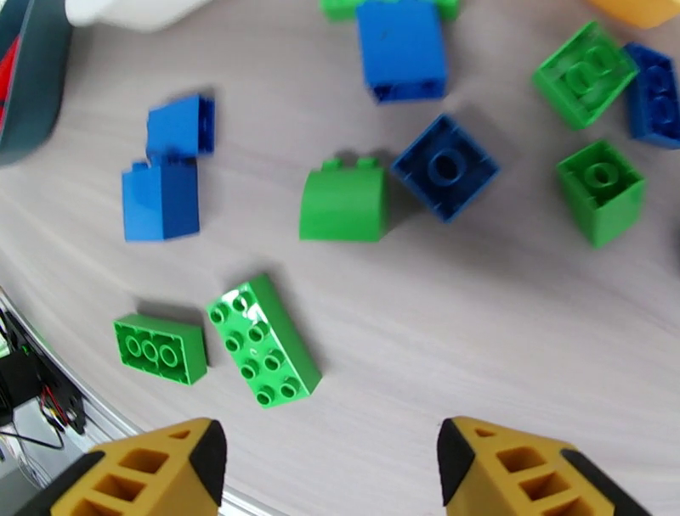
Does nudging the green studded plastic brick at pixel [253, 325] on its left side, as the camera sees it, move it farther or closer, relative to the blue brick at pixel [444, 167]?
Answer: closer
Leave the leftmost of the two items and take the other. Which one gets taken, the green studded plastic brick at pixel [253, 325] or the blue brick at pixel [444, 167]?
Answer: the blue brick
